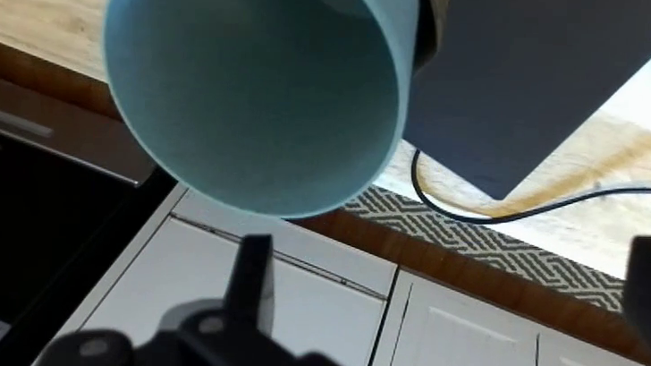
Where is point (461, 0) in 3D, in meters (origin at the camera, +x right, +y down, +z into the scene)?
(0.057, -0.076, 0.274)

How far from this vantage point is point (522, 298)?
154.2cm

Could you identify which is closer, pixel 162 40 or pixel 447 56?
pixel 162 40

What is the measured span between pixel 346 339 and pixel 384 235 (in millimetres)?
316

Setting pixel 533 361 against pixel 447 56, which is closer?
pixel 447 56

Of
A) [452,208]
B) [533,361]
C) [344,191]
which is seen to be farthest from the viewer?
[533,361]

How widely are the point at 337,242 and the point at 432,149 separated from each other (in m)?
1.245

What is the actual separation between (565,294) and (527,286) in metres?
0.087

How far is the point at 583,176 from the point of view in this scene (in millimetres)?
536

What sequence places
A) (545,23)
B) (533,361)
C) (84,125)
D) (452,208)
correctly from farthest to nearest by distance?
(84,125)
(533,361)
(452,208)
(545,23)

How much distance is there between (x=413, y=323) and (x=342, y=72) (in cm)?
119.9

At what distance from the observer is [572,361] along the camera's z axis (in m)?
1.437

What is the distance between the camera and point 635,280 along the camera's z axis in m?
0.155

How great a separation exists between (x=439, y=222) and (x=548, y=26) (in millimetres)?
1225

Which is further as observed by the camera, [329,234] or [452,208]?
[329,234]

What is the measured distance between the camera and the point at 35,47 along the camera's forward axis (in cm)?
61.7

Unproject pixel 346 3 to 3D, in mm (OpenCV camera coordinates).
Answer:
(9, -76, 275)

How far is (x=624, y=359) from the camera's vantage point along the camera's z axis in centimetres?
148.7

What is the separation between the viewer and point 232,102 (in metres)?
0.229

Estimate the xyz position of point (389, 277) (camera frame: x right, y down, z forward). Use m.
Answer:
(0.144, 0.213, 1.475)

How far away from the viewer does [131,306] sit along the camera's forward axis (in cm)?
125.7

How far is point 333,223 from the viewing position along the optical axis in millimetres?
1560

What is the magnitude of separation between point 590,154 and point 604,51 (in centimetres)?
27.6
